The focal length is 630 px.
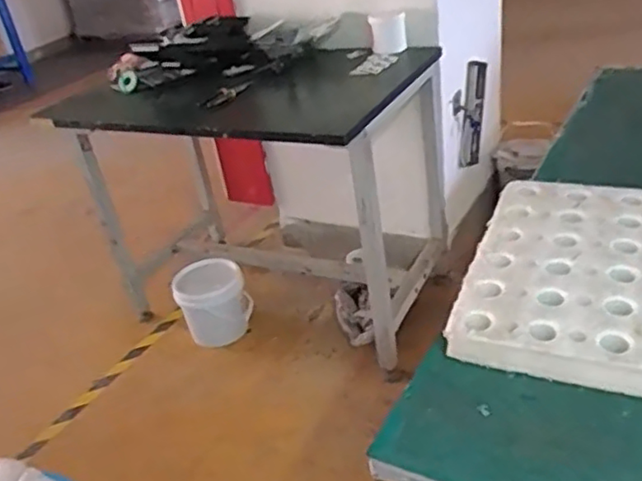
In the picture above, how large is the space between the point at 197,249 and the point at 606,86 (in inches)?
55.03

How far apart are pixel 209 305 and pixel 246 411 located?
36.8 centimetres

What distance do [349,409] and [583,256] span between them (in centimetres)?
97.9

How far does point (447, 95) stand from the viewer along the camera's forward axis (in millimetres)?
1851

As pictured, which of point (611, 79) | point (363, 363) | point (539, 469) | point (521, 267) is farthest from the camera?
point (363, 363)

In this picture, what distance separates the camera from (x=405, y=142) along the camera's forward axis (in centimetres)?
183.5

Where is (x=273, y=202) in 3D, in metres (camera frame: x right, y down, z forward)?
(-0.176, -0.141, 2.338)

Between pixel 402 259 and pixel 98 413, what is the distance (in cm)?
101.1

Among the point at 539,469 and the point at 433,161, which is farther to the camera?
the point at 433,161

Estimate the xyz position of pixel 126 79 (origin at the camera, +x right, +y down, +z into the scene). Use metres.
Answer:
(-0.577, -0.478, 1.874)

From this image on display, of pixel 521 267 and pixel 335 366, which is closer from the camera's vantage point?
pixel 521 267

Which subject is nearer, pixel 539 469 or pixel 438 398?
pixel 539 469

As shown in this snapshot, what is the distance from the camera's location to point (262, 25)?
1932 millimetres

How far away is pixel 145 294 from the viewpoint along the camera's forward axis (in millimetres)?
2129

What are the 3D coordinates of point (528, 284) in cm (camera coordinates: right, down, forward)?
(24.6, 5.2, 75.3)

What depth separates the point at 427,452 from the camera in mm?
615

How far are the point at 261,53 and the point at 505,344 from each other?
126.8cm

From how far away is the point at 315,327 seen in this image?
198.1 centimetres

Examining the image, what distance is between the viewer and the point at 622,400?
2.073 feet

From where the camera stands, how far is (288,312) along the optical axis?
6.711 ft

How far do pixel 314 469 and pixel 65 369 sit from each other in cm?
123.9

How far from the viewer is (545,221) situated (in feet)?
2.831

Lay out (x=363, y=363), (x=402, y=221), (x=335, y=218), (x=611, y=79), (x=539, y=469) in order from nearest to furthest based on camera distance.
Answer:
(x=539, y=469) → (x=611, y=79) → (x=363, y=363) → (x=402, y=221) → (x=335, y=218)
